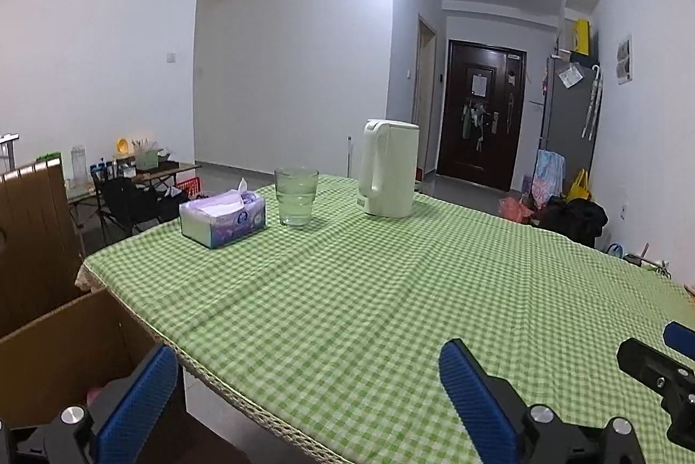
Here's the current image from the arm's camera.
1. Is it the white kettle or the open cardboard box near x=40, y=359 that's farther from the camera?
The white kettle.
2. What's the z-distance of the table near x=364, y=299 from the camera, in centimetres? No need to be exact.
44 cm.
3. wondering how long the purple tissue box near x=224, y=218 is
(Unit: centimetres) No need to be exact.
17 cm.
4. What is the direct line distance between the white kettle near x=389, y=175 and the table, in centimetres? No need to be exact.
36 cm.
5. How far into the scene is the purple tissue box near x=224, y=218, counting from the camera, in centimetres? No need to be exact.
55 cm.
